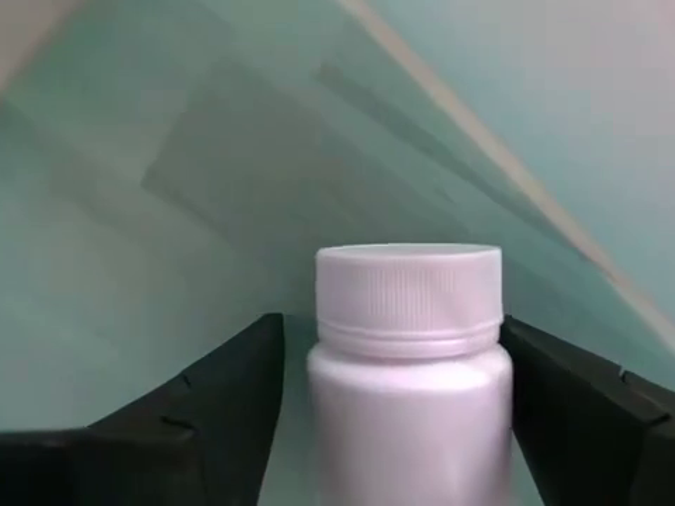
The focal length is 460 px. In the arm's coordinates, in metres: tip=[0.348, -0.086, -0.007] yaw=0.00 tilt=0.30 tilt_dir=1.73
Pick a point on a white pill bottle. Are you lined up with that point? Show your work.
White pill bottle: pixel (409, 380)
Where the gripper would land: (395, 330)
Gap right in the image ≈ 0.001 m
Gap up in the image ≈ -0.001 m
Image right, in the arm's axes = (cos(yaw), sin(yaw)) = (cos(0.00), sin(0.00)) = (1.000, 0.000)
Image up, in the arm's axes = (-sin(yaw), cos(yaw)) = (0.000, 1.000)
Move = gap right * image right + gap up * image up = 0.001 * (1.000, 0.000) + (-0.001) * (0.000, 1.000) = (0.001, -0.001) m
New position = tip + move = (0.348, -0.086) + (0.001, -0.001) = (0.349, -0.087) m
Length of the move = sqrt(0.001^2 + (-0.001)^2) = 0.001 m
Lined up (within 0.02 m)? 0.001 < 0.02, so yes
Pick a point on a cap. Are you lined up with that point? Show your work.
Cap: pixel (409, 295)
Where the gripper would land: (395, 330)
Gap right in the image ≈ 0.001 m
Gap up in the image ≈ 0.013 m
Image right, in the arm's axes = (cos(yaw), sin(yaw)) = (cos(0.00), sin(0.00)) = (1.000, 0.000)
Image up, in the arm's axes = (-sin(yaw), cos(yaw)) = (0.000, 1.000)
Move = gap right * image right + gap up * image up = 0.001 * (1.000, 0.000) + 0.013 * (0.000, 1.000) = (0.001, 0.013) m
New position = tip + move = (0.348, -0.086) + (0.001, 0.013) = (0.349, -0.073) m
Length of the move = sqrt(0.001^2 + 0.013^2) = 0.013 m
Lined up (within 0.02 m)? 0.013 < 0.02, so yes
